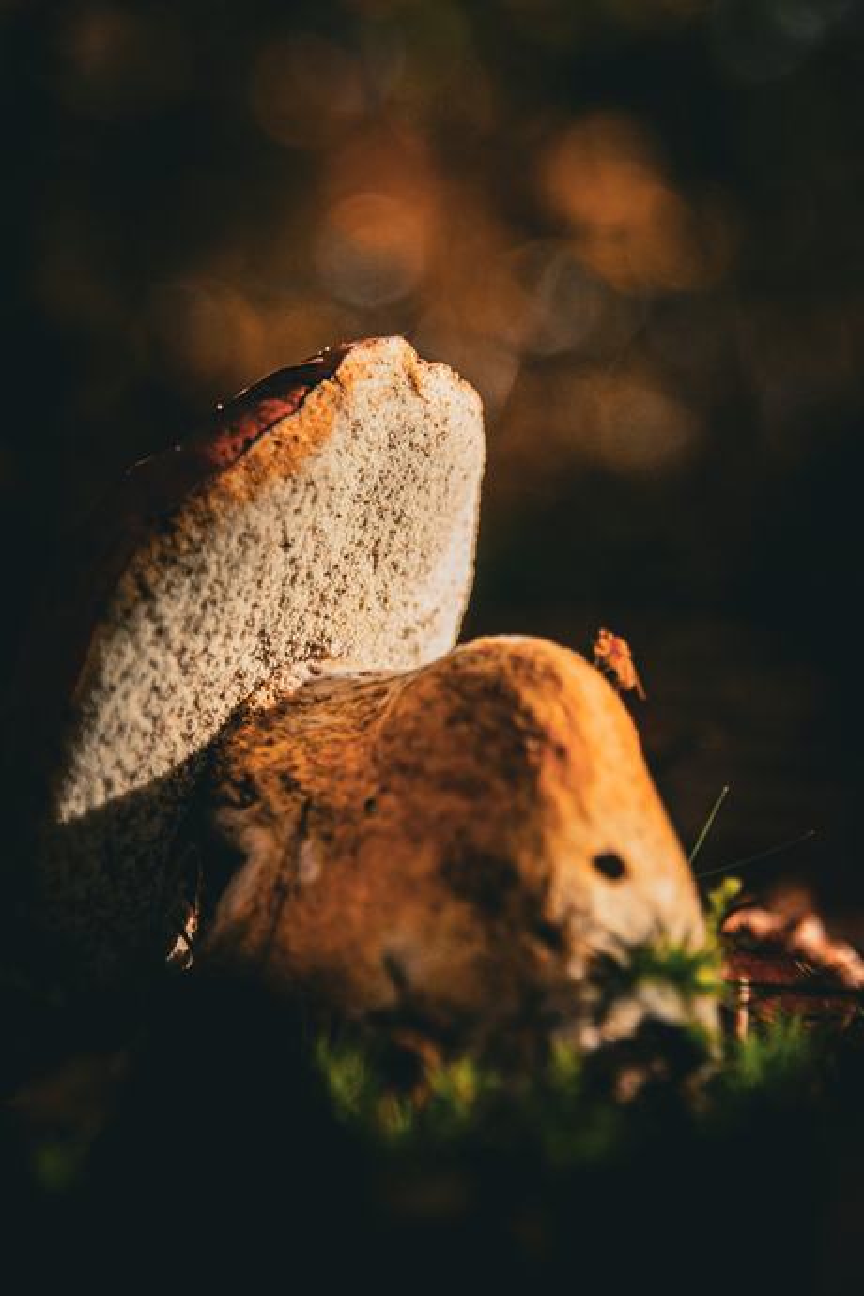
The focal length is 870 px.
Please estimate how far the brown mushroom cap at x=446, y=844 lies from the spot at pixel x=201, y=1073. I need it in centimeters. Number only.
4.5
what's the real distance the spot at pixel x=461, y=975 to the spot at pixel x=436, y=863
I need it in centimeters. Number only.
1.4
i need the depth for the brown mushroom cap at x=446, y=844
I need it in centimeters. Number only.
11.7
How far is the spot at pixel x=201, y=1073 from where the picture was taken, in centimeters? Number only.
11.6
Tell me if the spot at pixel x=436, y=863 is beyond 20 centimeters from the camera.
no
